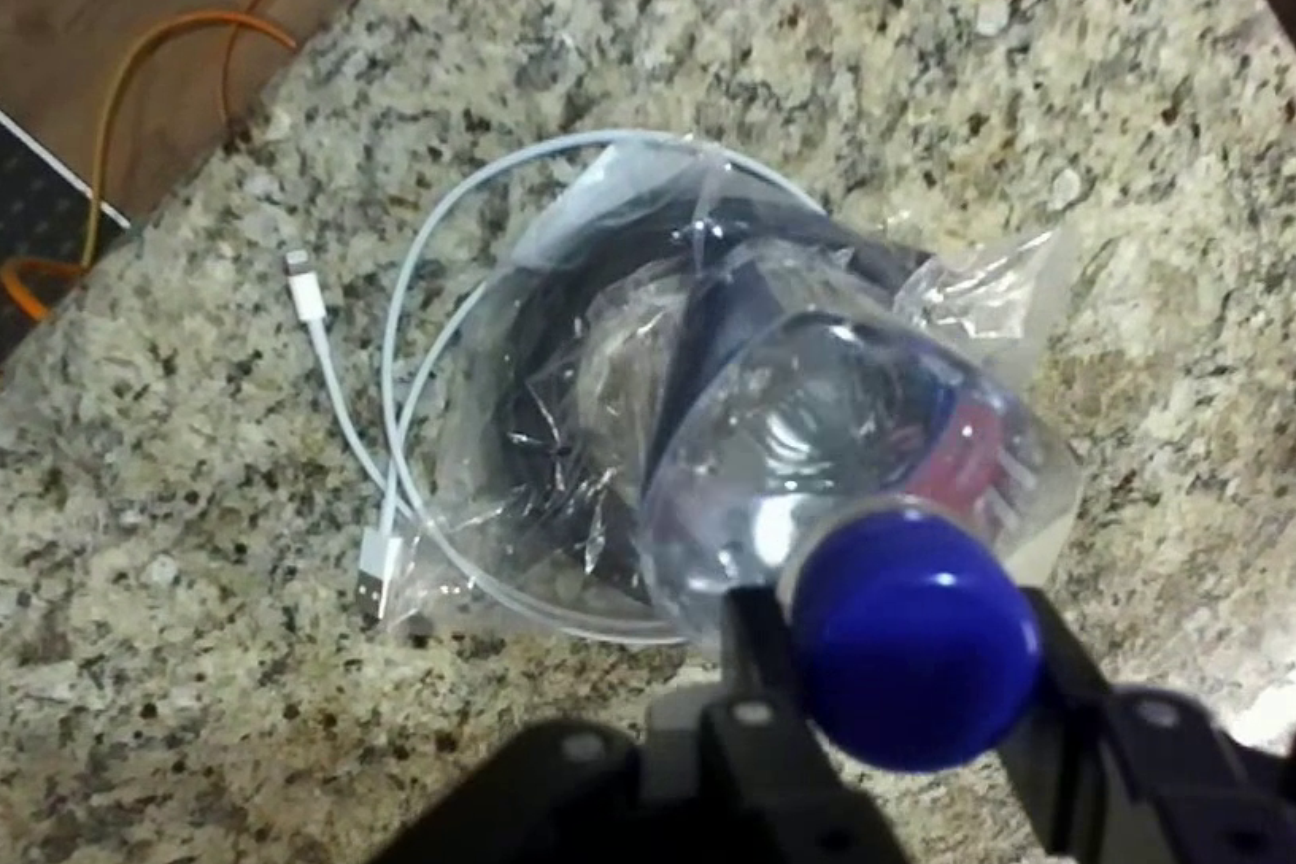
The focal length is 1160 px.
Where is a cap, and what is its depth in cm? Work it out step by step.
Location: (912, 620)
Opposite edges: (887, 509), (944, 767)
Size in pixels = √((944 - 887)² + (767 - 509)²) = 264 px
Actual size ≈ 3.4 cm
Depth = focal length × actual size / size in pixels = 1160 × 3.4 / 264 = 14.9 cm
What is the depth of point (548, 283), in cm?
31.3
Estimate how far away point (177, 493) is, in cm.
33.7
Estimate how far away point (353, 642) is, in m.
0.364
